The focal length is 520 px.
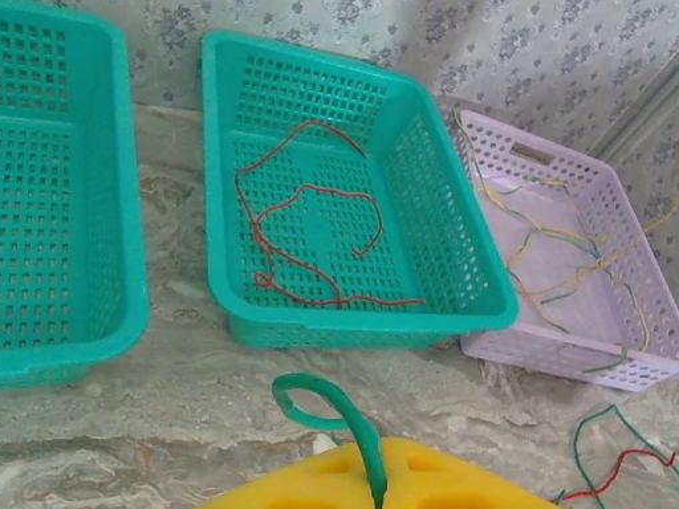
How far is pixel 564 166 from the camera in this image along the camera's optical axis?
0.726 metres

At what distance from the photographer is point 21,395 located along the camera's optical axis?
368 mm

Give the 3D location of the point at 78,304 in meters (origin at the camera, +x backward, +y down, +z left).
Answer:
(-0.420, 0.040, 0.206)

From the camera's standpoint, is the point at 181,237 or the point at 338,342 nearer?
the point at 338,342

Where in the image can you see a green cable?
(362, 444)

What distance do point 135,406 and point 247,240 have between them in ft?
0.628

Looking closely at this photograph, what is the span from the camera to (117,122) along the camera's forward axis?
0.415 metres

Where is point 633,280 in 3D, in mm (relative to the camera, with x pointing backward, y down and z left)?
(-628, 32, -368)

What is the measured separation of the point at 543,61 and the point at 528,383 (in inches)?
17.45

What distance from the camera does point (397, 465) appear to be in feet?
0.258

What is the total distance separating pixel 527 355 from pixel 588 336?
0.472ft

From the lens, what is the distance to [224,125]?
59.8cm

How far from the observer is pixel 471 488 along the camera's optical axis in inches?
2.75

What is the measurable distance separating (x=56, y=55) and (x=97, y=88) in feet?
0.145

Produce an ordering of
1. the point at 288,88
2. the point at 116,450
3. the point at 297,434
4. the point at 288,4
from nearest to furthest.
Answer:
the point at 116,450, the point at 297,434, the point at 288,4, the point at 288,88

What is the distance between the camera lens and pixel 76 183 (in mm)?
494

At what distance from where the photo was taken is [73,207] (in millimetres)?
475

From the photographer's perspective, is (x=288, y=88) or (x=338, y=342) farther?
(x=288, y=88)
